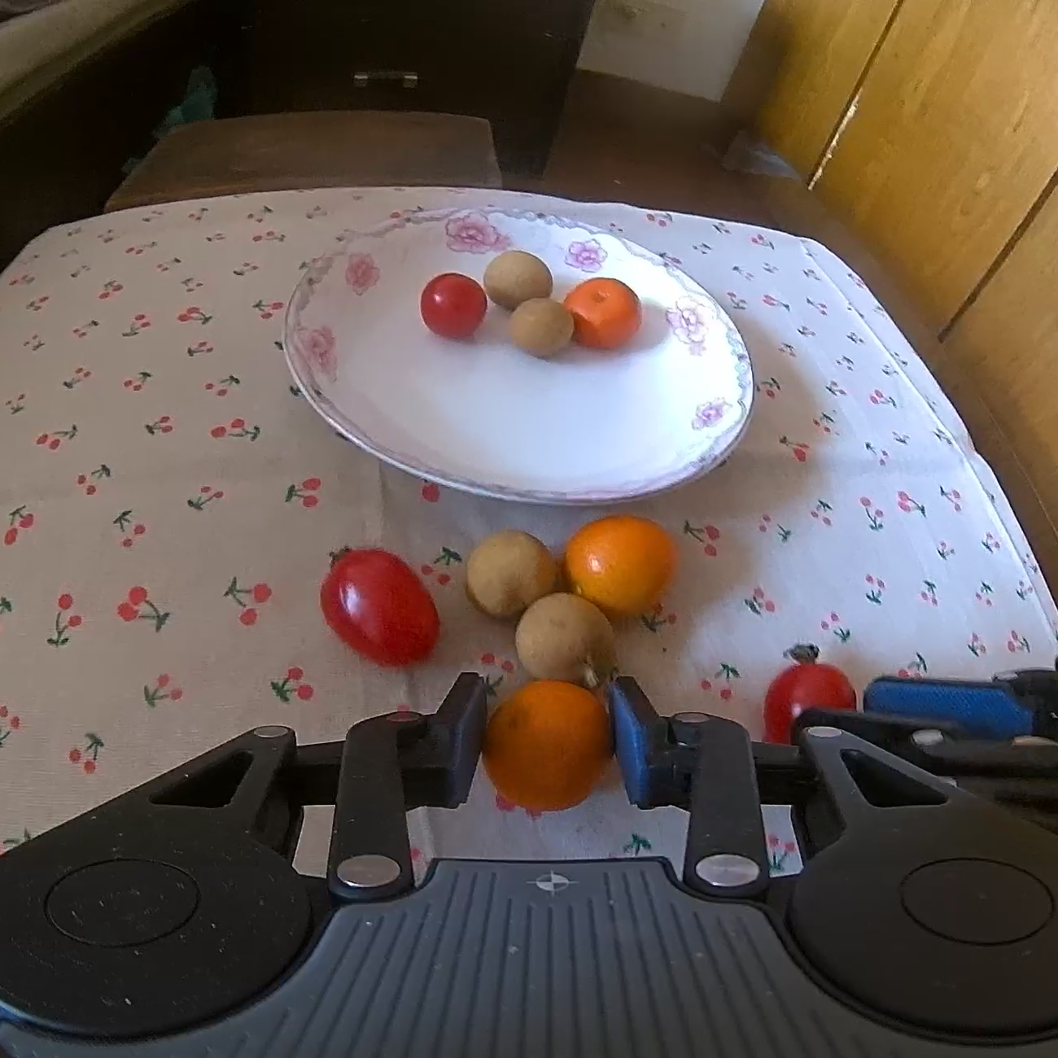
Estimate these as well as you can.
Q1. Robot gripper fingers open to 9 centimetres: is the red tomato at (379, 608) too wide to fit between them? Return a boolean.
A1. False

Q2. Taking the red tomato at (379, 608) as the fixed target, in which direction, right or left, must the small orange at (605, 310) travel within the frame?
A2. Left

Q3. The red tomato at (379, 608) is fixed in place. Closer to the camera or farther from it: which way does the small orange at (605, 310) have to go to reach it?
A3. Closer

